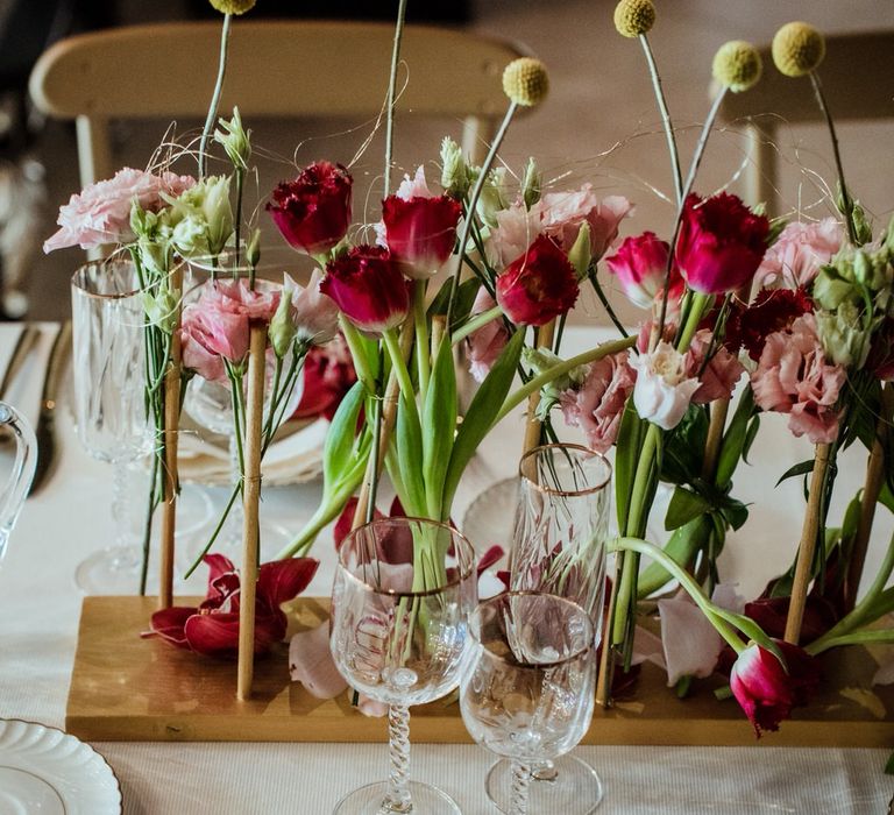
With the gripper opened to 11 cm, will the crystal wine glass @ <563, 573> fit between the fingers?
Yes.
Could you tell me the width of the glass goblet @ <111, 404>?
Approximately 4.4 cm.
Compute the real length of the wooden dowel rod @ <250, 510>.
Approximately 21.6 cm.
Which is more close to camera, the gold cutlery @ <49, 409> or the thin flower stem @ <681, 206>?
The thin flower stem.
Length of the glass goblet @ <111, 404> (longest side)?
Approximately 21.7 cm.
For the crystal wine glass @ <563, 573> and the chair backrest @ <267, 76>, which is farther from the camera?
The chair backrest.
